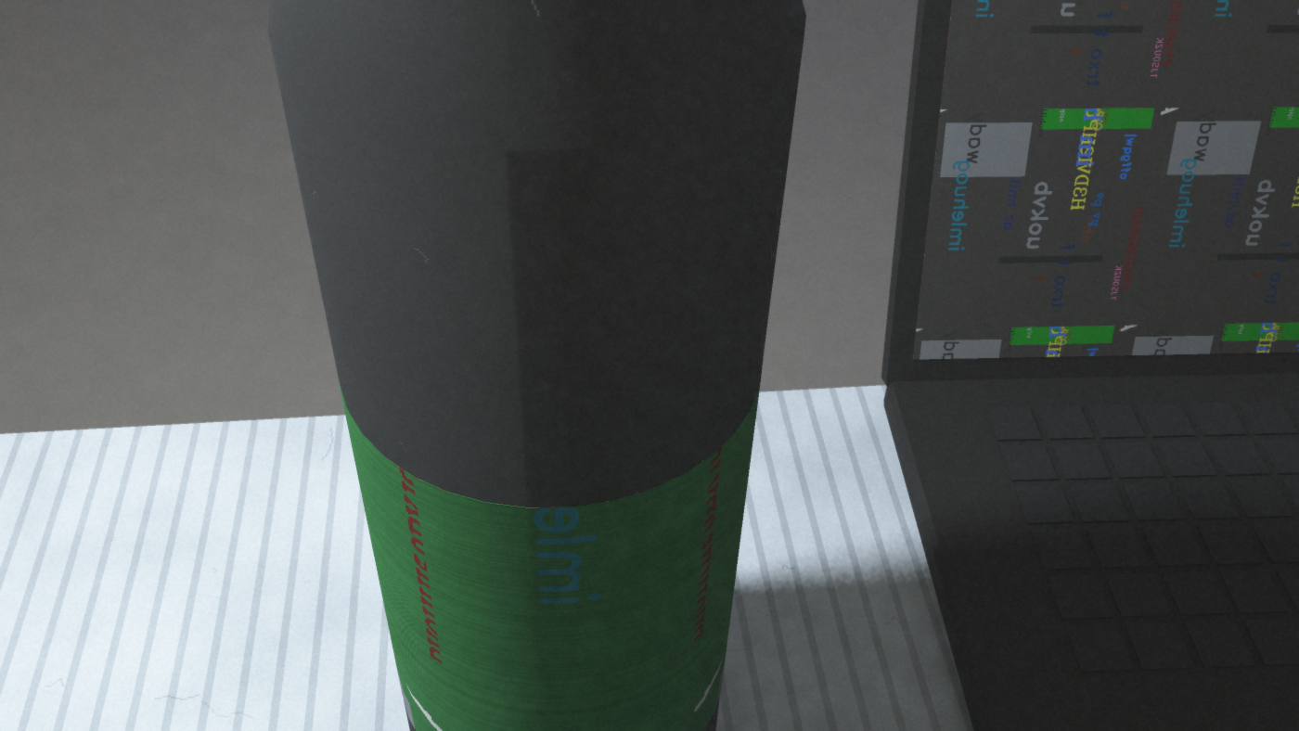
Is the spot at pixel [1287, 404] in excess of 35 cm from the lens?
Yes
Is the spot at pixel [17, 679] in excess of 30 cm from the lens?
Yes
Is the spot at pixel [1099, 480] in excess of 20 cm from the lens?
Yes
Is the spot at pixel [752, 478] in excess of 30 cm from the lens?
Yes
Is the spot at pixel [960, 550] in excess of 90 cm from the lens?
No
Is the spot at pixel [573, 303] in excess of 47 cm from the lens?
No
